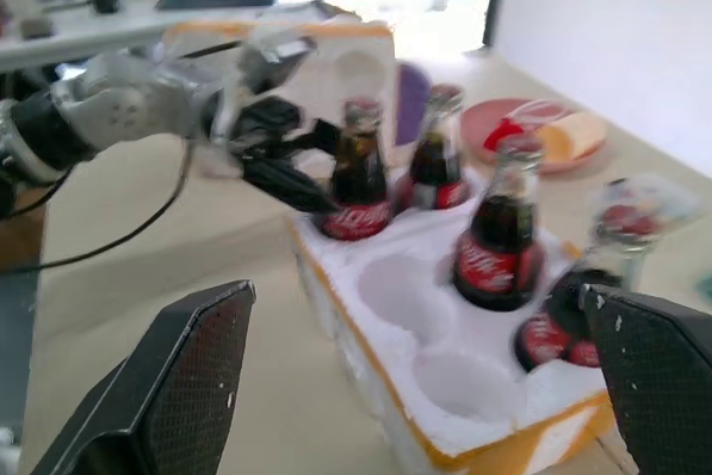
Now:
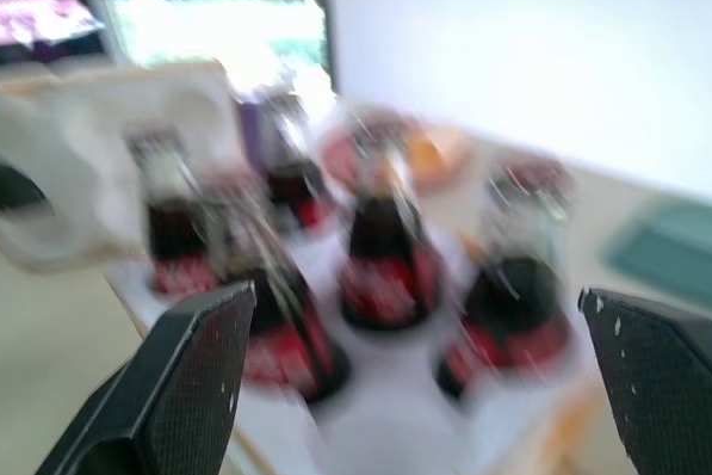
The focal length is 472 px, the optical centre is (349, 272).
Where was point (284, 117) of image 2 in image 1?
[443, 110]
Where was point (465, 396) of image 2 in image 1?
[533, 366]
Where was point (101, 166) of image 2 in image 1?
hidden
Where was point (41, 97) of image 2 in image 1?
[244, 37]
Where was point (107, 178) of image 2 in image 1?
hidden
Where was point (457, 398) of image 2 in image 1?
[526, 365]
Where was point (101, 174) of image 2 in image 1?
hidden
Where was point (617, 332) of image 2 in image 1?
on the gripper
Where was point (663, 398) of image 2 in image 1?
on the gripper
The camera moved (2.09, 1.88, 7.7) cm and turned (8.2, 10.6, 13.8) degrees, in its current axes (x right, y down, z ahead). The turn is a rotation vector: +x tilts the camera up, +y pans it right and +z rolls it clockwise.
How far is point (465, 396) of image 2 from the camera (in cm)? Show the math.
Match in image 1: (533, 366)
Lens distortion: small
Without the rotation = (533, 366) rotated by (-8.2, -10.6, -13.8) degrees = (467, 395)
Parallax in x = 467 - 465 = 2 px, too small to triangulate
Depth ≈ 21.7 cm
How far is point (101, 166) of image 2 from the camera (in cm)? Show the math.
Match in image 1: hidden, so can't triangulate
Depth ≈ 43.3 cm
